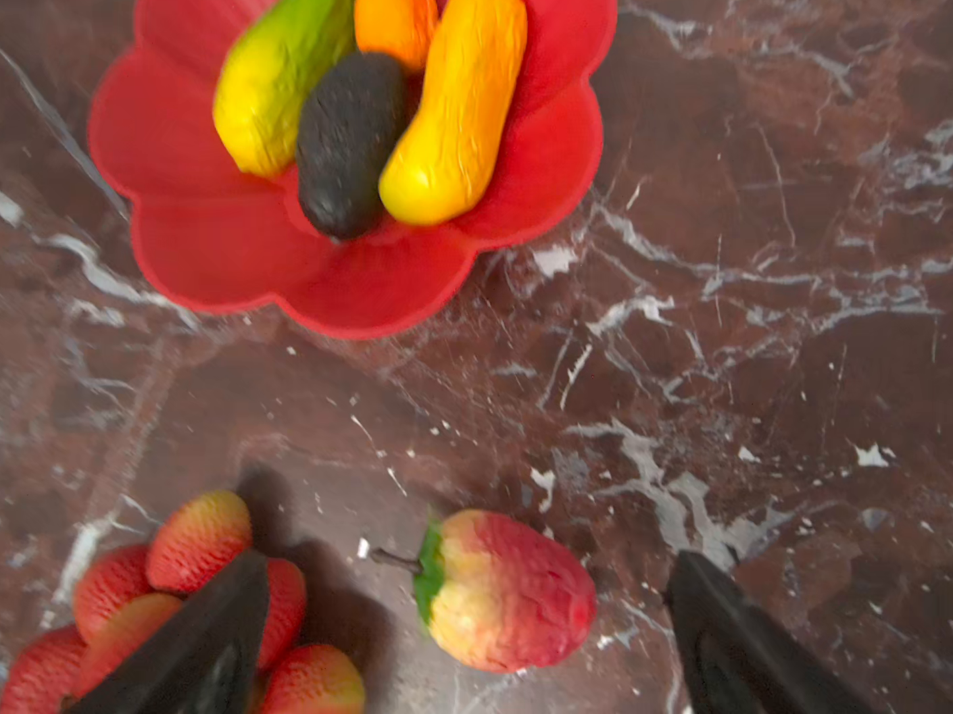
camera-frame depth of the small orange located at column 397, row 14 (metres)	0.233
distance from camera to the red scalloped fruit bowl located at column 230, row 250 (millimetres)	224
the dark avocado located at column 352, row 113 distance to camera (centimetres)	21.3
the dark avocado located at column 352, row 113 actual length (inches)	3.4
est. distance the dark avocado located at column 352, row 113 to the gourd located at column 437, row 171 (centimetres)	4.8
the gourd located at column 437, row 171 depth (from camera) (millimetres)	209
